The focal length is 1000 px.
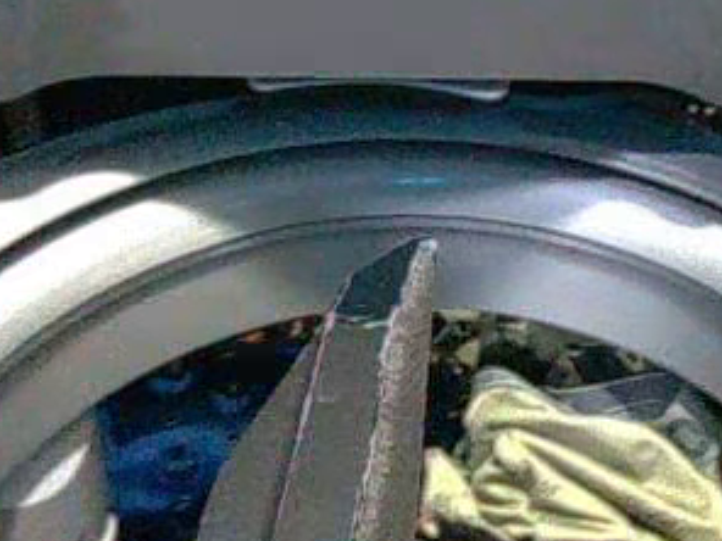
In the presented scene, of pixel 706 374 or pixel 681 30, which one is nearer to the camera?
pixel 681 30

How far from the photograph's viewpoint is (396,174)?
409 millimetres

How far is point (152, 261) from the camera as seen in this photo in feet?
1.293

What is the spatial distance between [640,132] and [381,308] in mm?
332

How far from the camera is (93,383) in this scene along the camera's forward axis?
0.404m

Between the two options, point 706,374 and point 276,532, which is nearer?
point 276,532

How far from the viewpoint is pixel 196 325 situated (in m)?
0.420

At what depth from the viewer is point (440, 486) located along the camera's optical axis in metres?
0.501

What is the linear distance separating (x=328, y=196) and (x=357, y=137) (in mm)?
28

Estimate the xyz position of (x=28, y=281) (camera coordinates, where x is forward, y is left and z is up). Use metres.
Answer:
(0.368, 0.116, -0.003)

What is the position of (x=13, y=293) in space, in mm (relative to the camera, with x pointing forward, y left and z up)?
(365, 120, -7)

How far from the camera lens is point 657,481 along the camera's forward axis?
47.6cm

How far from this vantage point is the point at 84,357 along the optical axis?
397 millimetres

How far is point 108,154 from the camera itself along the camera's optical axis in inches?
14.91

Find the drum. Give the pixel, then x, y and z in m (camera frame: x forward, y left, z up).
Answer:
(57,296), at (0.377, 0.109, -0.008)

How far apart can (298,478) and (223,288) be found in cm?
34.4

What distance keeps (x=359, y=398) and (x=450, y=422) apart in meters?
0.454
